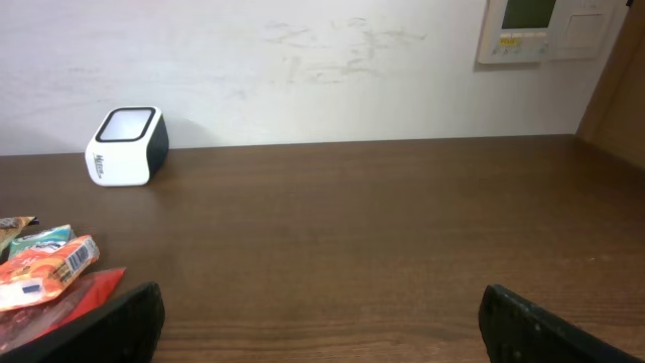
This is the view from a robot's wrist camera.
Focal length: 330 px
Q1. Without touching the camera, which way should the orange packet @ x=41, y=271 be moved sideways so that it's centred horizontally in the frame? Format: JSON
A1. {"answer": "right"}

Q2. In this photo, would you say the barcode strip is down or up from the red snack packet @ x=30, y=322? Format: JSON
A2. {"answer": "up"}

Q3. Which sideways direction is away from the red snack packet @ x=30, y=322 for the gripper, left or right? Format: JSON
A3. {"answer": "right"}

